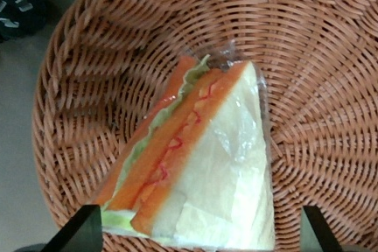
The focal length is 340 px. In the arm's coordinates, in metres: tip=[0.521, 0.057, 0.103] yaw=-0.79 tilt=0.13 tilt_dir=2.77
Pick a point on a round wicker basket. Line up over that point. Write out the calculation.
Round wicker basket: pixel (367, 28)
Where the gripper would land: (203, 211)
Offset right in the image: about 0.093 m
Offset up in the image: about 0.084 m
Image right, in the arm's axes = (cos(yaw), sin(yaw)) = (cos(-0.79), sin(-0.79)) = (0.704, -0.710)
Image up, in the arm's axes = (-sin(yaw), cos(yaw)) = (0.710, 0.704)
Move = offset right * image right + offset up * image up = 0.093 * (0.704, -0.710) + 0.084 * (0.710, 0.704) = (0.125, -0.007) m
Goal = tip + move = (0.521, 0.057) + (0.125, -0.007) = (0.646, 0.050) m
Length of the move = sqrt(0.125^2 + (-0.007)^2) = 0.125 m
Lined up before moving (within 0.02 m)? 0.125 >= 0.02, so no
